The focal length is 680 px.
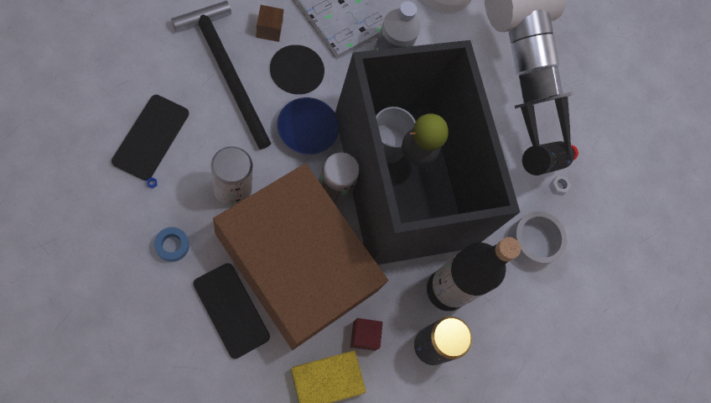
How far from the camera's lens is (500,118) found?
4.370ft

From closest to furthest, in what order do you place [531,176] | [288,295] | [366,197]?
[288,295]
[366,197]
[531,176]

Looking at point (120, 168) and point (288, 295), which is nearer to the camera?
point (288, 295)

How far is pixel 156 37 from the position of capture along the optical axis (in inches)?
49.98

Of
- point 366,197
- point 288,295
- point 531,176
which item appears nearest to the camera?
point 288,295

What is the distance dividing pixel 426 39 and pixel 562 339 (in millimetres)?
634

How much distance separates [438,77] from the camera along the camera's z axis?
119.7cm

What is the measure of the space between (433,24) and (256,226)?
23.00 inches

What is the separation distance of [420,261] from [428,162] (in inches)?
7.21

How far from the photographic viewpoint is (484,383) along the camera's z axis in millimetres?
1163

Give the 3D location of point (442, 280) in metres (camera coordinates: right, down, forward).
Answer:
(0.142, 0.129, 1.106)

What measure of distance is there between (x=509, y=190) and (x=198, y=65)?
62.1cm

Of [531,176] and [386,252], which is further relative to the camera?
[531,176]

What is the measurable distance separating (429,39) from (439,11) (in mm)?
69

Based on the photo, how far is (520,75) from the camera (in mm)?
1188

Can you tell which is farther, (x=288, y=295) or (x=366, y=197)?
(x=366, y=197)

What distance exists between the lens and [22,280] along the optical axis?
1.097m

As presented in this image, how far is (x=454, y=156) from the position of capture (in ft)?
4.026

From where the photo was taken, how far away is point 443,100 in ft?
4.062

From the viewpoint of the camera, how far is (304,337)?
104.5cm

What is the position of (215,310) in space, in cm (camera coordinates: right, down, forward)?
(-23.2, 18.0, 112.2)

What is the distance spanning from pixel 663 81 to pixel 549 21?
0.418m

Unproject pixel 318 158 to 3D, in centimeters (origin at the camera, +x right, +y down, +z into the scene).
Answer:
(-6.8, -7.9, 124.5)
